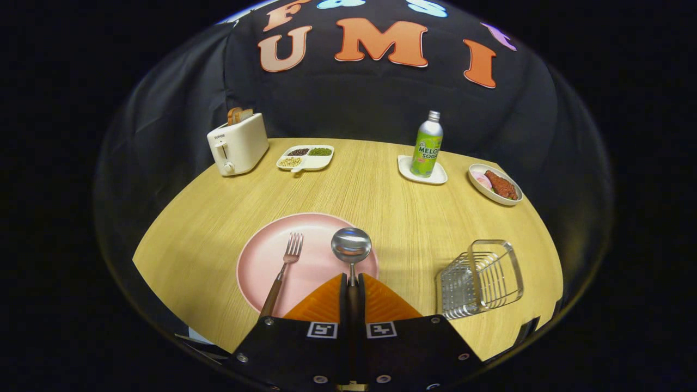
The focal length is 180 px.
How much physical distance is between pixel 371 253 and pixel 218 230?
0.295 metres

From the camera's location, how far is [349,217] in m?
0.325

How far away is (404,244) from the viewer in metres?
0.278

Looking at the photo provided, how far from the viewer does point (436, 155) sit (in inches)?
14.96

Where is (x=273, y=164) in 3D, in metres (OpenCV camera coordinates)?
(-0.237, -0.133, 0.485)

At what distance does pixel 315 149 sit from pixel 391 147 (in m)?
0.262

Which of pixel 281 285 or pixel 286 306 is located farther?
pixel 281 285

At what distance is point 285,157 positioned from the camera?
487 millimetres

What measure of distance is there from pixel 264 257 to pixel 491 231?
429mm

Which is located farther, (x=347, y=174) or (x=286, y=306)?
(x=347, y=174)

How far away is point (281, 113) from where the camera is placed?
685 millimetres

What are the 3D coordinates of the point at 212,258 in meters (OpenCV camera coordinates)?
(-0.245, 0.110, 0.226)

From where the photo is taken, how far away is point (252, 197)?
363 mm

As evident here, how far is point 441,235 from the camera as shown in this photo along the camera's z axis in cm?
28.9

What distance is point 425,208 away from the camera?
13.57 inches

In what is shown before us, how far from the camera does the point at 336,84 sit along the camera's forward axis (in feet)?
1.814

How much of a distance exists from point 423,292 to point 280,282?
0.643 feet

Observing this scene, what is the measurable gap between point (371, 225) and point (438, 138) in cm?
26.5

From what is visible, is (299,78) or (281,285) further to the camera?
(299,78)

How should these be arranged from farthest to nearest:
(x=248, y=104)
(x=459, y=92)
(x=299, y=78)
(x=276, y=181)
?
1. (x=248, y=104)
2. (x=299, y=78)
3. (x=459, y=92)
4. (x=276, y=181)

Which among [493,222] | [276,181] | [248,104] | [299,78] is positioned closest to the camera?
[493,222]

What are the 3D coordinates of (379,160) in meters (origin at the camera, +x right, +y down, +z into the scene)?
(0.081, -0.146, 0.509)

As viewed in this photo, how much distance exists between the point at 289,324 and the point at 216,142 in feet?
1.606
